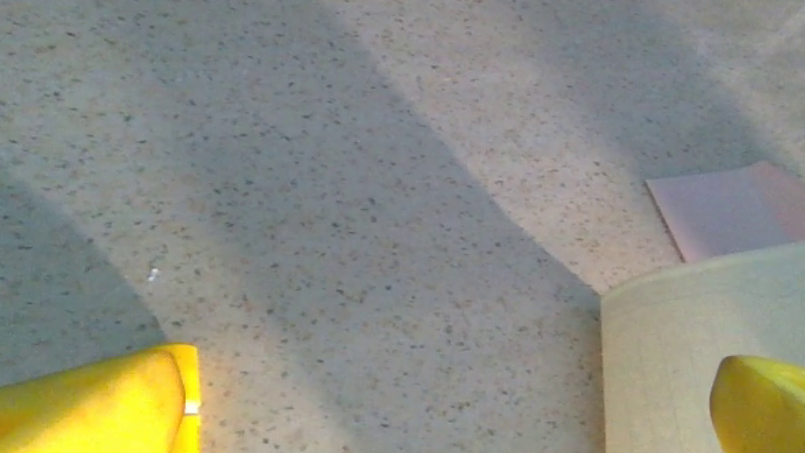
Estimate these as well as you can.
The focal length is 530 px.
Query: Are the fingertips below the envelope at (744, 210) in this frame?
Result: yes
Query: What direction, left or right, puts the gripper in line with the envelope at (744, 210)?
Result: right
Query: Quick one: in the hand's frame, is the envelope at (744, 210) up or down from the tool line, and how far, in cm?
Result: down by 12.6 centimeters
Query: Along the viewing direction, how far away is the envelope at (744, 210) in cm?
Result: 40.5 centimeters
